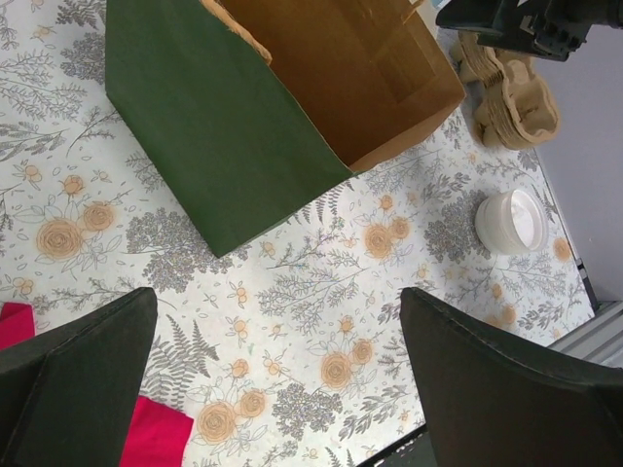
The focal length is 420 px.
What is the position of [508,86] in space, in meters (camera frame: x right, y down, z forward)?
(0.277, -0.208, 0.607)

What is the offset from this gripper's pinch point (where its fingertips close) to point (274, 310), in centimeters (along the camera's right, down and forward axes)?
(-3.1, 6.6, 31.9)

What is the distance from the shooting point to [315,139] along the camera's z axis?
21.7 centimetres

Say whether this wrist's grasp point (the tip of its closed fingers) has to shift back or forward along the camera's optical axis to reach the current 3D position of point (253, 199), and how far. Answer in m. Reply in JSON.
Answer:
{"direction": "forward", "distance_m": 0.161}

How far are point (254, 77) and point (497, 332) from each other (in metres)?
0.177

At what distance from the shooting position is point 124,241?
41.0cm

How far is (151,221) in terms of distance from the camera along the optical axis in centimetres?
42.6

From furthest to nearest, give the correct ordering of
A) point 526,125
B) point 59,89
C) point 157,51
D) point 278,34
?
point 526,125 → point 59,89 → point 278,34 → point 157,51

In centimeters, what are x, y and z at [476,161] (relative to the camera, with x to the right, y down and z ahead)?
(25.4, -11.2, 66.2)

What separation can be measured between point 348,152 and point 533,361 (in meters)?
0.302

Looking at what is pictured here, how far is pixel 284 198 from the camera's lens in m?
0.277

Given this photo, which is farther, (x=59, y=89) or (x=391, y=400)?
(x=391, y=400)

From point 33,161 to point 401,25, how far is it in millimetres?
351

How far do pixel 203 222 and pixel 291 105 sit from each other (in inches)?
9.12

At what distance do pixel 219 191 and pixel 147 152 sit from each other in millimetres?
139

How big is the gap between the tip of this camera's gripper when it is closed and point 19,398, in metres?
0.090

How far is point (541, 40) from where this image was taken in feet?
1.142

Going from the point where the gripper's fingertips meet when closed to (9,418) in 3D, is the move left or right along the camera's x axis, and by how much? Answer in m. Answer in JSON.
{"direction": "left", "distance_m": 0.039}

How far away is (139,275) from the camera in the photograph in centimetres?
41.0

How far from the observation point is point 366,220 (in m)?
0.548

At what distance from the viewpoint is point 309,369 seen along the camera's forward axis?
47.3 cm

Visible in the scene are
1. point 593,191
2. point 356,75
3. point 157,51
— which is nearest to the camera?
point 157,51

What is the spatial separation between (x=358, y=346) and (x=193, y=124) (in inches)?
12.90

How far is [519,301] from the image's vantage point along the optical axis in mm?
645

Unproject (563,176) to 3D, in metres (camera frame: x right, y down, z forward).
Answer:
(0.456, -0.103, 0.785)

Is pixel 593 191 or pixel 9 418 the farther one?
pixel 593 191

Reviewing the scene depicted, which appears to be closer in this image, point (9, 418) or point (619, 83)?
point (9, 418)
